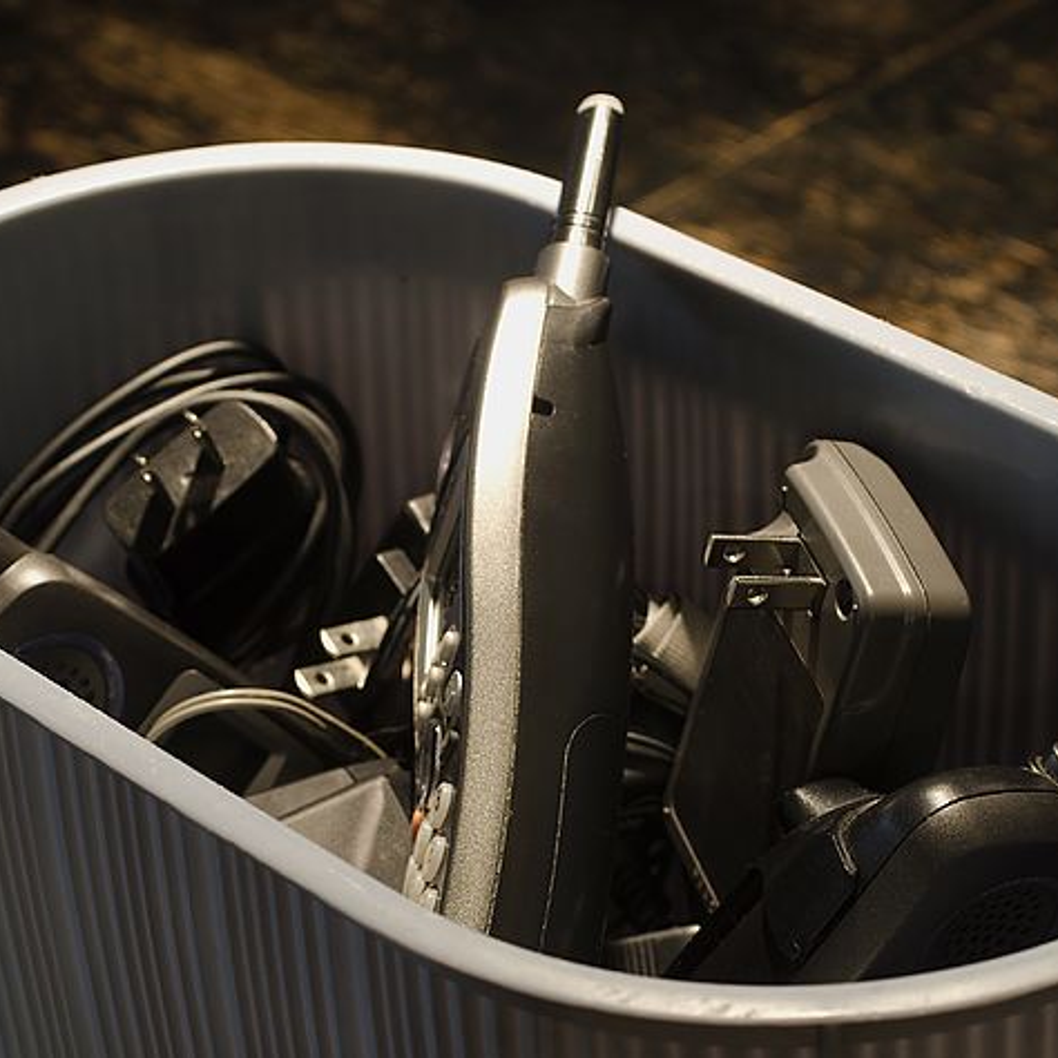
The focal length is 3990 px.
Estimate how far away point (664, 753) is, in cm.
90.1
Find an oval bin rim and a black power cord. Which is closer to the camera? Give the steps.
Oval bin rim: at (425, 925), depth ≈ 73.0 cm
Black power cord: at (210, 492), depth ≈ 94.2 cm
Depths: 73.0 < 94.2
Closer to the camera: oval bin rim
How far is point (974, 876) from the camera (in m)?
0.78
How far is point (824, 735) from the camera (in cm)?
84.6
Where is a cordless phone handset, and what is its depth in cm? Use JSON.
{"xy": [532, 599], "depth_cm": 82.3}
